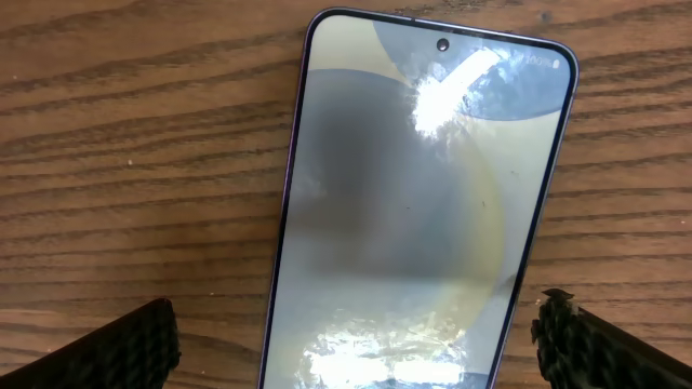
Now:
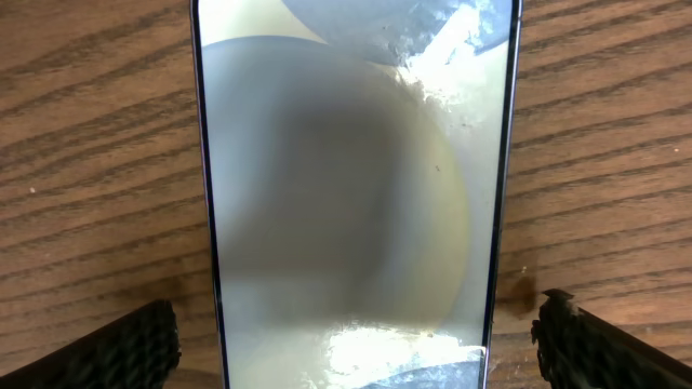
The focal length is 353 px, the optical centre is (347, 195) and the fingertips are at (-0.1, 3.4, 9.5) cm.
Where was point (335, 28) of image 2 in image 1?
[421, 75]
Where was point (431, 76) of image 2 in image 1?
[493, 128]
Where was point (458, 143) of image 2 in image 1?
[505, 186]
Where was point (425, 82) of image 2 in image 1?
[487, 132]
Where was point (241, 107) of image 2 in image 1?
[329, 125]
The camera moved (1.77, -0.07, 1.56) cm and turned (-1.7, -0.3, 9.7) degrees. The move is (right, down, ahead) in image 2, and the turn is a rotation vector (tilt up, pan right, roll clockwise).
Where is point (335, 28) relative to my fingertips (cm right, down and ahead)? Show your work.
Same point in image 1: (421, 75)
Lens distortion: small
Without the rotation = (421, 75) rotated by (1.7, 0.3, -9.7) degrees = (401, 52)
Disparity in x = 401 − 335 = 66 px
Pixels from centre = 401 − 347 = 54 px
Depth = (focal length × move right − pixels from centre × move ahead) ÷ disparity = (353 × 1.77 − 54 × 1.56) ÷ 66 = (624.81 − 84.24) ÷ 66 = 540.57 ÷ 66 = 8.2 cm
Right of the camera = (x − centre x) × depth ÷ focal length = (335 − 347) × 8.2 ÷ 353 = -0.3 cm
Down from the camera = (y − centre y) × depth ÷ focal length = (28 − 195) × 8.2 ÷ 353 = -3.9 cm
From the fingertips = (right, down, depth) − fingertips = (-0.3, -3.9, 8.2) − (-0.1, 3.4, 9.5) = (-0.2, -7.3, -1.3) cm
Between the fingers? no
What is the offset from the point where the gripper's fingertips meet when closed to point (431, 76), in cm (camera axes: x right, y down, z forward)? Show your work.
Same point in image 1: (493, 128)
Lens distortion: small
Without the rotation = (493, 128) rotated by (1.7, 0.3, -9.7) degrees = (482, 93)
Disparity in x = 482 − 431 = 51 px
Pixels from centre = 482 − 347 = 135 px
Depth = (focal length × move right − pixels from centre × move ahead) ÷ disparity = (353 × 1.77 − 135 × 1.56) ÷ 51 = (624.81 − 210.6) ÷ 51 = 414.21 ÷ 51 = 8.1 cm
Right of the camera = (x − centre x) × depth ÷ focal length = (431 − 347) × 8.1 ÷ 353 = 1.9 cm
Down from the camera = (y − centre y) × depth ÷ focal length = (76 − 195) × 8.1 ÷ 353 = -2.7 cm
From the fingertips = (right, down, depth) − fingertips = (1.9, -2.7, 8.1) − (-0.1, 3.4, 9.5) = (2.0, -6.1, -1.4) cm
Between the fingers? no
